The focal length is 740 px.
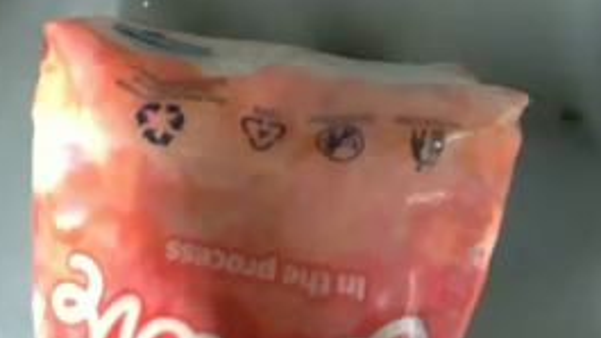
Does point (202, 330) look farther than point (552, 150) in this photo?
No

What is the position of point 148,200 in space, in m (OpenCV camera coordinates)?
(-0.014, 0.003, 0.067)

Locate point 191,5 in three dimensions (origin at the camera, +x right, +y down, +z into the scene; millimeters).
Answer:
(-16, -23, 103)

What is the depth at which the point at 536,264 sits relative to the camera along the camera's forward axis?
117 mm

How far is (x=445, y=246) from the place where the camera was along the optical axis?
0.232ft

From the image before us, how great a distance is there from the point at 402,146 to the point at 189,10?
4.7 centimetres

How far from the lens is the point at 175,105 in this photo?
0.067 metres

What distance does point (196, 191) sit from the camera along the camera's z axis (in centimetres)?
6.7

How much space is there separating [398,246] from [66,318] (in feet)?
0.105

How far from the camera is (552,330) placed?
0.119m

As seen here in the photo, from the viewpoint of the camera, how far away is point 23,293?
110mm

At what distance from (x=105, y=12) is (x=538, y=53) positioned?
0.206ft

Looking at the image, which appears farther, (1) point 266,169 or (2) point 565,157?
(2) point 565,157

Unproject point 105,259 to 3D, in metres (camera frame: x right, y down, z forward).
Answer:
(-0.018, 0.008, 0.067)

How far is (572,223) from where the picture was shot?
11.6 cm

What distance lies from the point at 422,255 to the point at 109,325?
0.098 feet

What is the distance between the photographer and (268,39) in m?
0.105

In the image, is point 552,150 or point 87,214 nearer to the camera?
point 87,214

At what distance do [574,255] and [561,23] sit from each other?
35 millimetres

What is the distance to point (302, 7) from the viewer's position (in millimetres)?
105

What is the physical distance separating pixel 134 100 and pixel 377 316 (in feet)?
0.098
